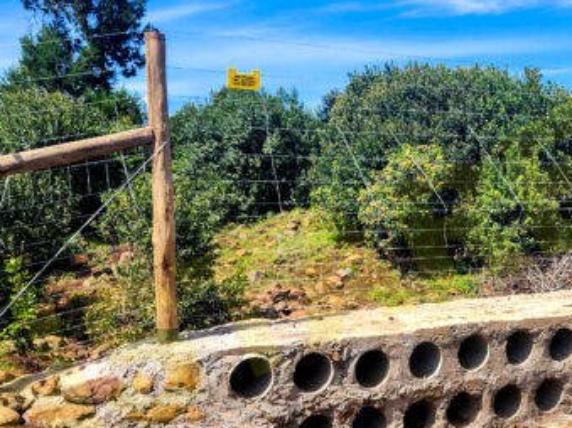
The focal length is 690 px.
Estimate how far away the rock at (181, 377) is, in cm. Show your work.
Opposite edges: (167, 376), (200, 376)
Physical size ≈ 25.3 cm
Size in pixels = 200 - 167 = 33 px
Depth = focal length · physical size / size in pixels = 690 · 25.3 / 33 = 529.0 cm
